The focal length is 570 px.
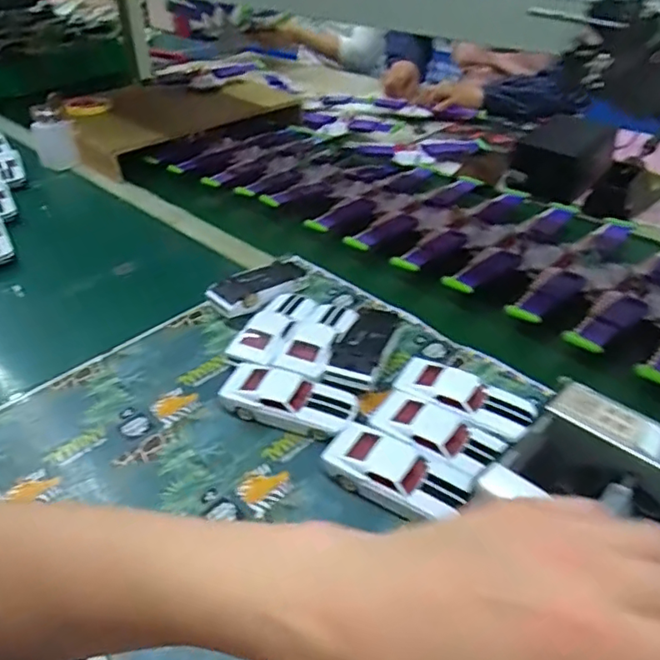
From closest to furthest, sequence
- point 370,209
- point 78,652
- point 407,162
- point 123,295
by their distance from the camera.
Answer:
point 78,652
point 123,295
point 370,209
point 407,162

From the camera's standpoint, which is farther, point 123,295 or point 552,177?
point 552,177

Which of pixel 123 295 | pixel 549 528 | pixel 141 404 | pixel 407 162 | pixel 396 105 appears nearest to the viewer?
pixel 549 528

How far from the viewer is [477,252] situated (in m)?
0.767

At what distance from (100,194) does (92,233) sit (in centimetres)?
20.5

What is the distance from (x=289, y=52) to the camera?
1.788 m

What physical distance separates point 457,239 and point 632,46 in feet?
1.403

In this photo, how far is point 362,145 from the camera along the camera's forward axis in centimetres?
104.6

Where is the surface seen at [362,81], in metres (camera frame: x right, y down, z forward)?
(0.096, -0.747, 1.718)

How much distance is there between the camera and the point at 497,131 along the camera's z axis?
1.191 m

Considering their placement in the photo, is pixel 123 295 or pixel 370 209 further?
pixel 370 209

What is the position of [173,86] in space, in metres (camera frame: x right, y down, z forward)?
(-0.346, -0.540, 1.267)

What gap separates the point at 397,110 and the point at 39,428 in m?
0.984

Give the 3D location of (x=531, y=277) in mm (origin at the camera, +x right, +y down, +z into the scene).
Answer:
(252, -66, 716)

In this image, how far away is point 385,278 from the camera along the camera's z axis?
2.569ft

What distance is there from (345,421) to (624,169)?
624mm

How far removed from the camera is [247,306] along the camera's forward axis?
2.212ft

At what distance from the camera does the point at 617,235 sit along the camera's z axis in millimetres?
788

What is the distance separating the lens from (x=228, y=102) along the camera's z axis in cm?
127.2

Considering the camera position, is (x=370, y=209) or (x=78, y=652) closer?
(x=78, y=652)

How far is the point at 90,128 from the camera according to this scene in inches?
44.35

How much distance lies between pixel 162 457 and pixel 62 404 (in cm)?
14.4

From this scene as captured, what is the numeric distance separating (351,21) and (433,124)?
698 millimetres
